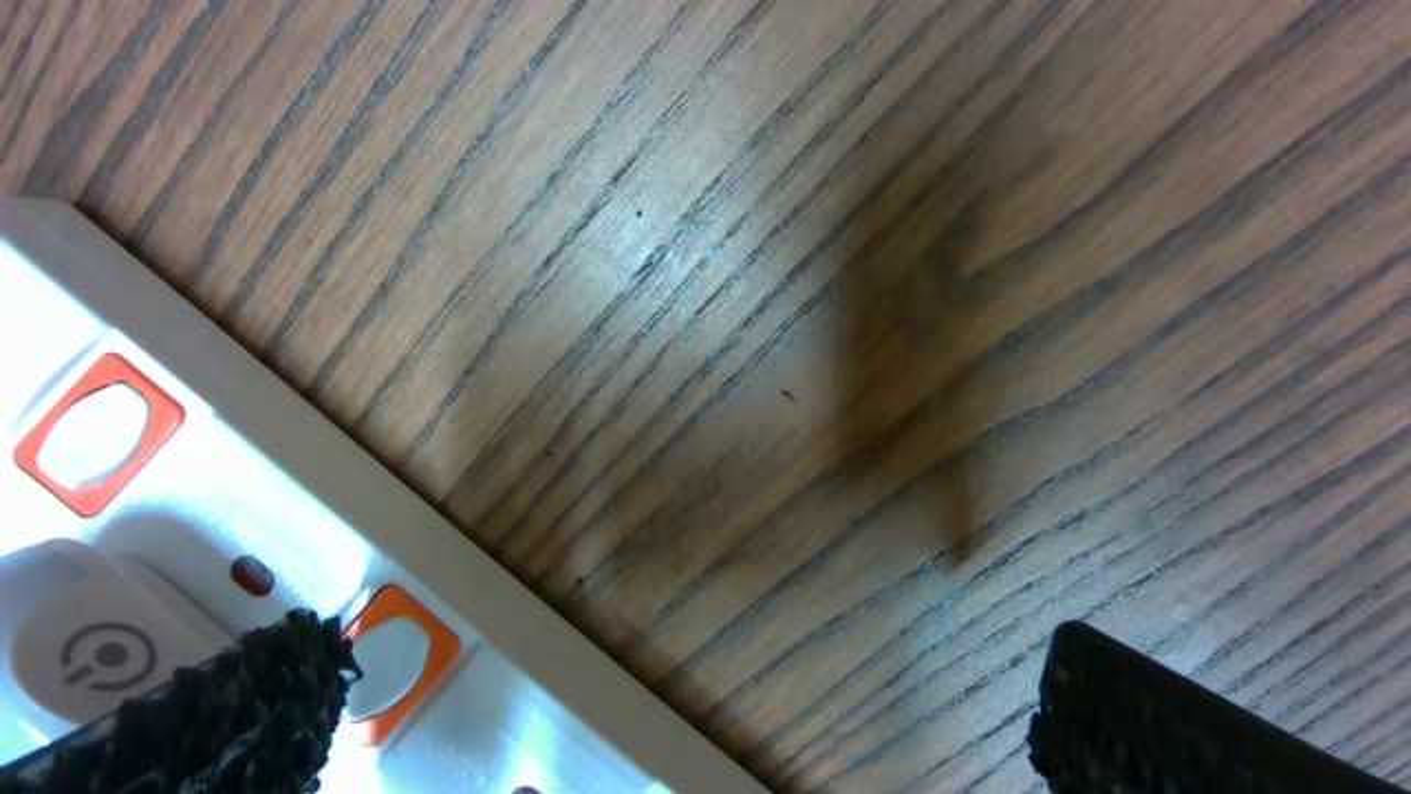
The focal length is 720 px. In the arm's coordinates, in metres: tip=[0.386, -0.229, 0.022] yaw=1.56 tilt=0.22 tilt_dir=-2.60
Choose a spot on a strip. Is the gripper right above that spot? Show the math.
Strip: at (133, 530)
Spot straight below the gripper: (717, 561)
Gap right in the picture ~ -0.084 m
Gap up in the picture ~ 0.011 m
Picture right, in the arm's axes = (cos(yaw), sin(yaw)) = (cos(1.56), sin(1.56)) = (0.011, 1.000)
Picture up, in the arm's axes = (-sin(yaw), cos(yaw)) = (-1.000, 0.011)
Move = gap right * picture right + gap up * picture up = -0.084 * (0.011, 1.000) + 0.011 * (-1.000, 0.011) = (-0.012, -0.084) m
Goal = tip + move = (0.386, -0.229) + (-0.012, -0.084) = (0.374, -0.313) m
Length of the move = sqrt((-0.012)**2 + (-0.084)**2) = 0.085 m
Lined up (within 0.02 m)? 0.085 >= 0.02, so no
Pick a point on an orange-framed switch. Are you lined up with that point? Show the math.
Orange-framed switch: at (395, 653)
Spot straight below the gripper: (717, 561)
Gap right in the picture ~ -0.047 m
Gap up in the picture ~ -0.008 m
Picture right, in the arm's axes = (cos(yaw), sin(yaw)) = (cos(1.56), sin(1.56)) = (0.011, 1.000)
Picture up, in the arm's axes = (-sin(yaw), cos(yaw)) = (-1.000, 0.011)
Move = gap right * picture right + gap up * picture up = -0.047 * (0.011, 1.000) + (-0.008) * (-1.000, 0.011) = (0.007, -0.047) m
Goal = tip + move = (0.386, -0.229) + (0.007, -0.047) = (0.393, -0.276) m
Length of the move = sqrt(0.007**2 + (-0.047)**2) = 0.048 m
Lined up (within 0.02 m)? 0.048 >= 0.02, so no
